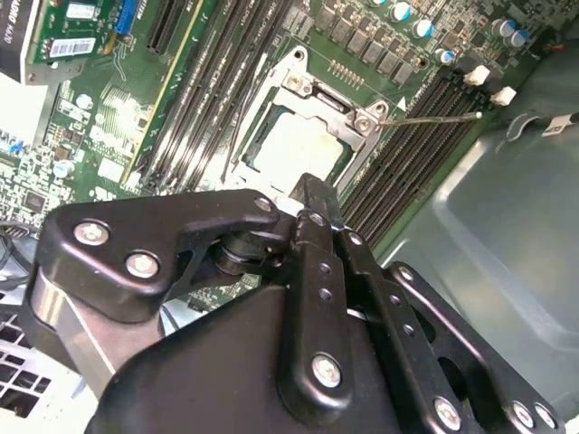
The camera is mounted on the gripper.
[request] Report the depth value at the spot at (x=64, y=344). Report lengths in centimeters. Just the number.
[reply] 6.9
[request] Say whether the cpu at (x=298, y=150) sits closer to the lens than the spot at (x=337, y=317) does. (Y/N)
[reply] N.
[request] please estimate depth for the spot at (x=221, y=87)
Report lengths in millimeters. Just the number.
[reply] 201
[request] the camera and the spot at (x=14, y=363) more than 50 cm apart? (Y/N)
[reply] N.
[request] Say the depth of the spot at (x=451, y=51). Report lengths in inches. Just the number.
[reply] 7.8
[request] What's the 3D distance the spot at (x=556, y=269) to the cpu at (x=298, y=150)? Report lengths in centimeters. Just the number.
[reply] 13.9
